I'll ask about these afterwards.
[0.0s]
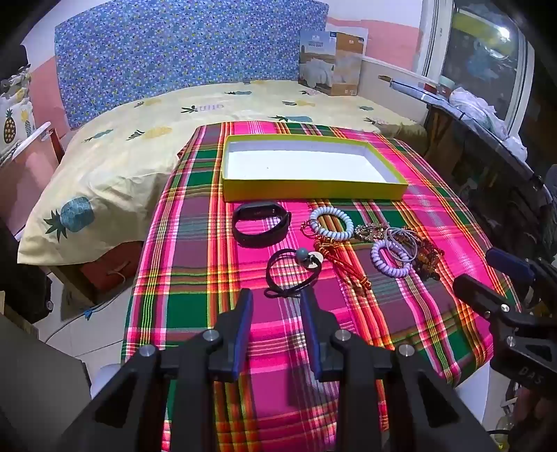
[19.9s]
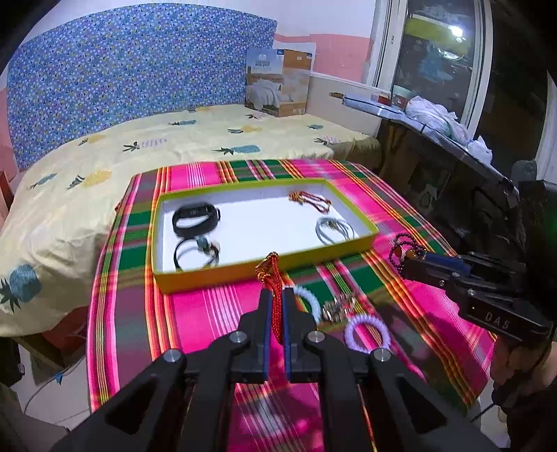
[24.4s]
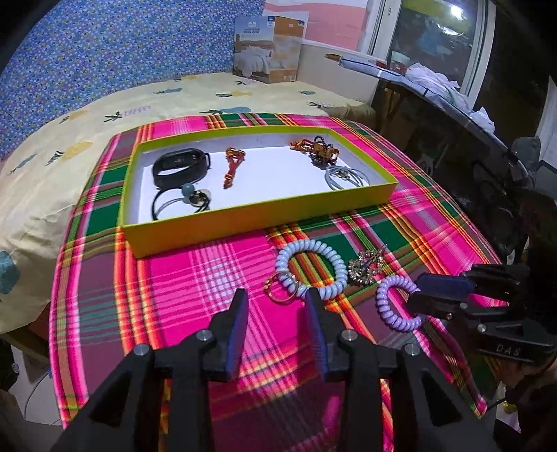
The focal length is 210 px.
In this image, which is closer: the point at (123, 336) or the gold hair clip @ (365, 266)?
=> point at (123, 336)
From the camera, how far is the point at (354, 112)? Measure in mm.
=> 906
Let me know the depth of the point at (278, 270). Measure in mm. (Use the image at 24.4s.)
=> 148
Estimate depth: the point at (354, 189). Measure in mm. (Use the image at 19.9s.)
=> 428
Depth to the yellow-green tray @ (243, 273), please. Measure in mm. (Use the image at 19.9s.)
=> 215
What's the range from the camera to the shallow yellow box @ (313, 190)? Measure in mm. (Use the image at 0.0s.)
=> 270
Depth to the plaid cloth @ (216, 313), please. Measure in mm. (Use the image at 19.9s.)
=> 192
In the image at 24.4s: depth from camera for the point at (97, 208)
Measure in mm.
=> 164
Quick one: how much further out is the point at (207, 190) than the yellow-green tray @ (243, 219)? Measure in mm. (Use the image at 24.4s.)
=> 34
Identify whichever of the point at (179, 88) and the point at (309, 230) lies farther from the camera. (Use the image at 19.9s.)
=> point at (179, 88)
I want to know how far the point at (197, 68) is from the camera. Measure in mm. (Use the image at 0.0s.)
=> 991
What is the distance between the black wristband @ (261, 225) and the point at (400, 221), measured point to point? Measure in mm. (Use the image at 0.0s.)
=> 204
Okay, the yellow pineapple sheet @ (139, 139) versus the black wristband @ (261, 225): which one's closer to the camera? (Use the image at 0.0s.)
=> black wristband
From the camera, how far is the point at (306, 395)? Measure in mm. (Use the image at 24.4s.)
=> 101
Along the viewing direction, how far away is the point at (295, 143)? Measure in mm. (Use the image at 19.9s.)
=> 848
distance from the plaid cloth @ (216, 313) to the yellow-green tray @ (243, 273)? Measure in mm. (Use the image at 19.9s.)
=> 50
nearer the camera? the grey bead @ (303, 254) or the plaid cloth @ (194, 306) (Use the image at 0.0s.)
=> plaid cloth
